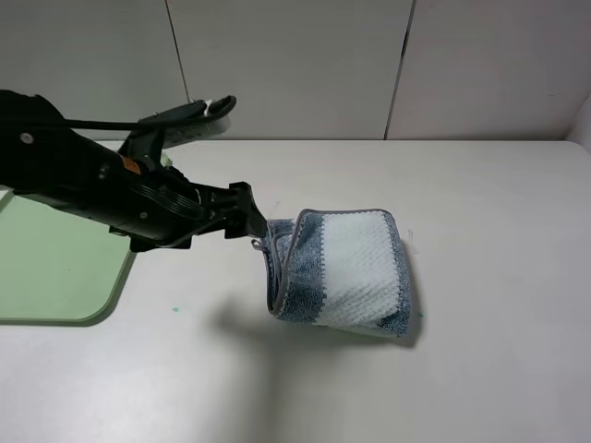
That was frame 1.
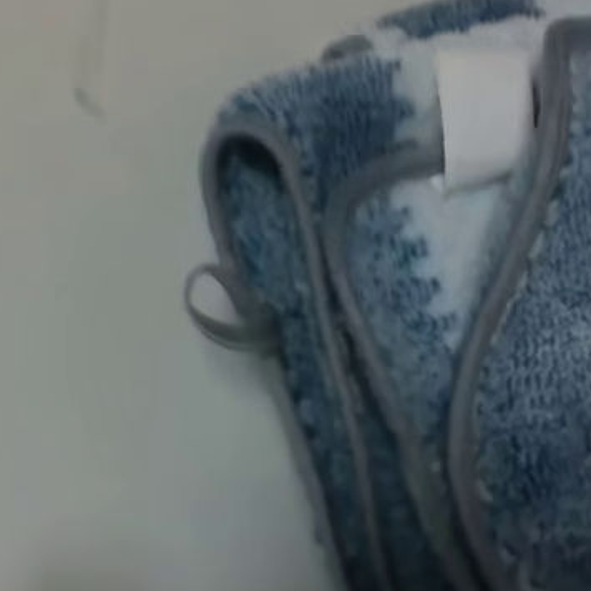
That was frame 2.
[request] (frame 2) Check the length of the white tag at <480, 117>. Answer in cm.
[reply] That's around 3.2 cm.
